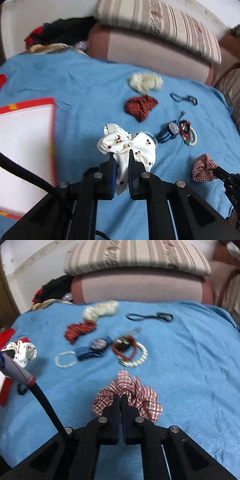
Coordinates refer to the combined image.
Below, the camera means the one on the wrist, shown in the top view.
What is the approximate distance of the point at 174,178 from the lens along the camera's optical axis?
0.207m

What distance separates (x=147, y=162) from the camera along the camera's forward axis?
0.121 m

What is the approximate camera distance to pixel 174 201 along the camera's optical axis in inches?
2.04

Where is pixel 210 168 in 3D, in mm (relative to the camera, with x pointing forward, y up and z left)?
(181, -111, -209)

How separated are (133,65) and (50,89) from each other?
1.262 feet

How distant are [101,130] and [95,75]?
8.62 inches

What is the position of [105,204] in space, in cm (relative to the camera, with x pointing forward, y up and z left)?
(15.6, -14.6, 2.7)

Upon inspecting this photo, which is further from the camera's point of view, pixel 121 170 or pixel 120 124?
pixel 120 124

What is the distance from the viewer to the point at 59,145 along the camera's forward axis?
20.3cm

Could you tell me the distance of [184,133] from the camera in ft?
0.923

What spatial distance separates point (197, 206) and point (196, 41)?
2.140 feet

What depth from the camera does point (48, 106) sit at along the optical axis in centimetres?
24.1

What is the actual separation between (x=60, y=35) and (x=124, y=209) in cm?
73.4

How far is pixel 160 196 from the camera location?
5.0 cm

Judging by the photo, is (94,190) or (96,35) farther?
(96,35)

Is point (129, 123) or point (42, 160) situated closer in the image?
point (42, 160)

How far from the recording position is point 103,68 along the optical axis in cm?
41.0

